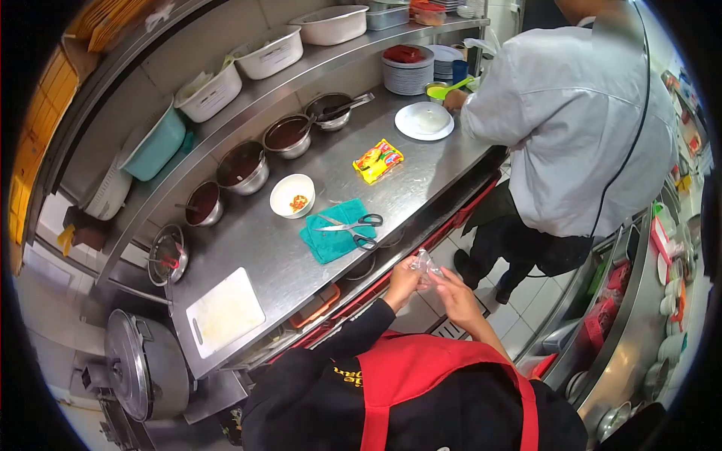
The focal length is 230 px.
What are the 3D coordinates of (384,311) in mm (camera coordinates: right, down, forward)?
(39, 167, 422)

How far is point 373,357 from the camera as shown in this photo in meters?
0.251

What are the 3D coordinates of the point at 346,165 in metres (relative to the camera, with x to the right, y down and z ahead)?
(-0.060, -0.207, 0.788)

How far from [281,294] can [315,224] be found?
230 mm

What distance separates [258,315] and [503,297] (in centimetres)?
126.3

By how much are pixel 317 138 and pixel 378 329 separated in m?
0.720

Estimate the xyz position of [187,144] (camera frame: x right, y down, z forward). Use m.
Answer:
(-0.422, -0.191, 0.411)

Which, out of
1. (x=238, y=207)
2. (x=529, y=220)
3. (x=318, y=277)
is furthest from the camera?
(x=238, y=207)

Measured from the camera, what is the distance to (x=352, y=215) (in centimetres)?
67.3

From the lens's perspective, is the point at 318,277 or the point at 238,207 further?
the point at 238,207

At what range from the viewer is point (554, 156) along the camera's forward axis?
272 millimetres

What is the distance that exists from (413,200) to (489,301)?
96.0 cm

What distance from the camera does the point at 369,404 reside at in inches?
6.88

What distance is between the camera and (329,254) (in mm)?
628

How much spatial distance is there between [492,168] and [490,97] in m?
0.847

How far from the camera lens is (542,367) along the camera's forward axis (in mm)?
679

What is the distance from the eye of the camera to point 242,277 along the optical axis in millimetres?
652

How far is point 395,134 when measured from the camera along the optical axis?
800 millimetres

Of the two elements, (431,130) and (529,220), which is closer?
(529,220)

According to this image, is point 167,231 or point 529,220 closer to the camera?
point 529,220

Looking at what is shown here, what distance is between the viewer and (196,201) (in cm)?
72.2

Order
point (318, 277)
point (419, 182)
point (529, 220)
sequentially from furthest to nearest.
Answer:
point (419, 182) > point (318, 277) > point (529, 220)

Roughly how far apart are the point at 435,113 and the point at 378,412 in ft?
2.931
